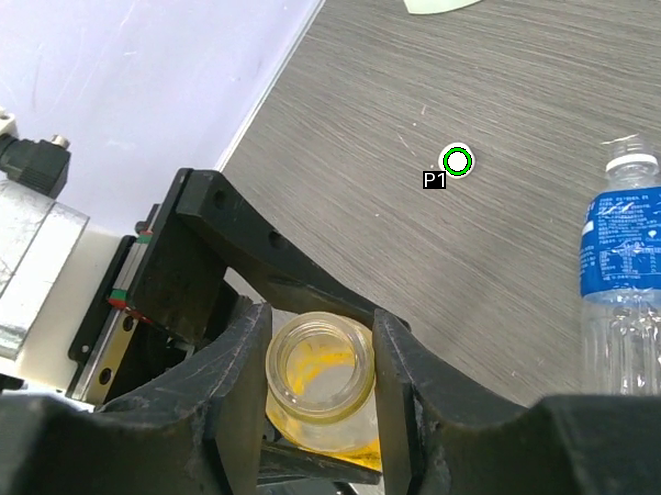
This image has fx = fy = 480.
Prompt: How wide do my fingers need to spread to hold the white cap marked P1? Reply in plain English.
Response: My estimate is 1.2 inches.

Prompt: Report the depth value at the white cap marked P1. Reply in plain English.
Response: It's 17.2 inches away.

